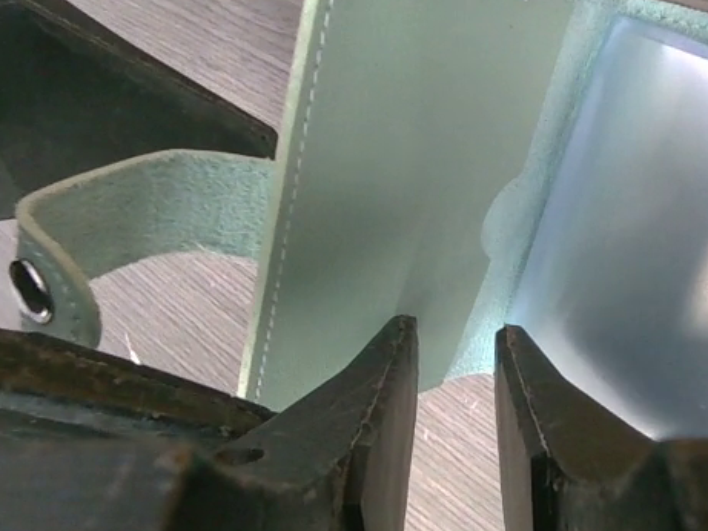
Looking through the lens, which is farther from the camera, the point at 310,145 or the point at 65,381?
the point at 310,145

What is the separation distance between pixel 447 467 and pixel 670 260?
0.342ft

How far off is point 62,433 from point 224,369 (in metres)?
0.194

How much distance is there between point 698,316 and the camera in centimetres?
13.2

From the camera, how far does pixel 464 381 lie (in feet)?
0.639

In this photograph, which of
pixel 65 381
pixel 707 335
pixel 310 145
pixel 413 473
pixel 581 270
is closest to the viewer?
pixel 65 381

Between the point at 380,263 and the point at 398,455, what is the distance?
0.121 feet

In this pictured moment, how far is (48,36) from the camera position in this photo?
14.0 cm

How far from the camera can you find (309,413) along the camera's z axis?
0.092 m

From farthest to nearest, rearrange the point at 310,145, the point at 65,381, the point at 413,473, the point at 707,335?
the point at 413,473 → the point at 707,335 → the point at 310,145 → the point at 65,381

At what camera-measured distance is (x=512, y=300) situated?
17.0cm

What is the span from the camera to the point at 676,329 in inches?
5.36

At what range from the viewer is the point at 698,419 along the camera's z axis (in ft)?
0.445

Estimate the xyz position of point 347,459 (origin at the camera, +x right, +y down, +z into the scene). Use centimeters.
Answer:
(0.0, 2.1, 7.4)

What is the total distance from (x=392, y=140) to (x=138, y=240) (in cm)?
4.8

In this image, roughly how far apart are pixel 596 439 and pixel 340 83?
2.57 inches

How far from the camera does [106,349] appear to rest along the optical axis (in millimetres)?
342

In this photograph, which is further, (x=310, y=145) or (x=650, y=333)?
(x=650, y=333)

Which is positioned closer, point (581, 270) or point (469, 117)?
point (469, 117)

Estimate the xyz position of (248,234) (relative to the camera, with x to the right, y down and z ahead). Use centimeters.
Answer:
(-2.0, -0.6, 13.5)

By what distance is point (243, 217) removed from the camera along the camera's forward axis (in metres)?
0.134

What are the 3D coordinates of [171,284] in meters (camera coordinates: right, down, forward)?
(-0.074, 0.008, 0.291)

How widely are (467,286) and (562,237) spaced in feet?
0.086
